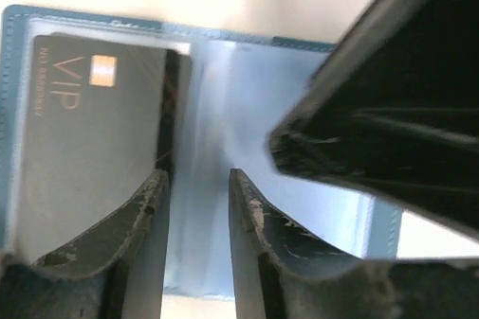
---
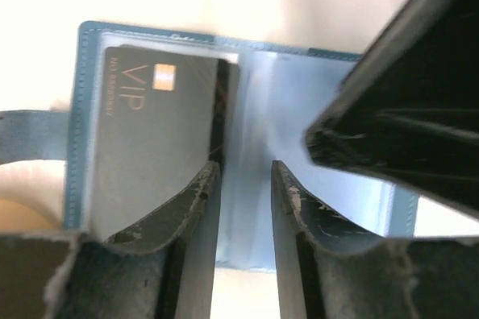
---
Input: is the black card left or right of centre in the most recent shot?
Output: Left
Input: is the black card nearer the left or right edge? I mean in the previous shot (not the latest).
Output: Left
